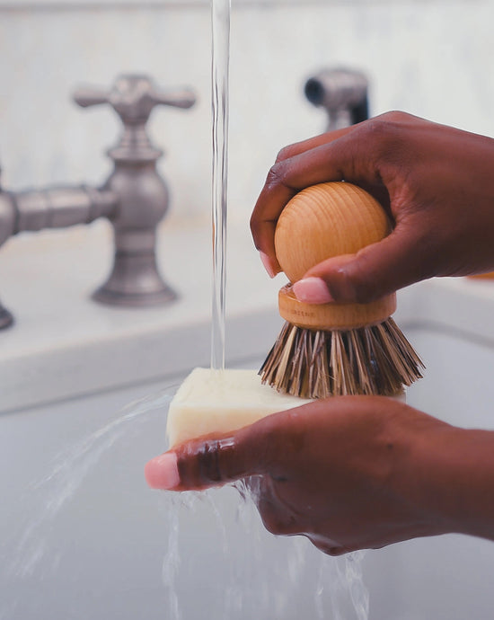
Tell me how far into the scene the wooden dish brush at (334, 325) sits, measured from the camera. (Unit: centimeters) Round it.
52
Of the spot at pixel (123, 527) and the round wooden knob handle at (327, 239), which sits deeper in the scene?
spot at pixel (123, 527)
quick check: the spot at pixel (207, 505) or the bar of soap at (222, 403) closer to cam?
bar of soap at (222, 403)
depth of the spot at pixel (443, 514)
(Unit: centimeters) Round it.
49
How much is the distance from the spot at pixel (443, 514) to the round wooden knob handle at (327, 239), in centimeters? Round it.
12
The wooden dish brush at (334, 325) to the bar of soap at (222, 403), how far, in centimeters? Round it.
6
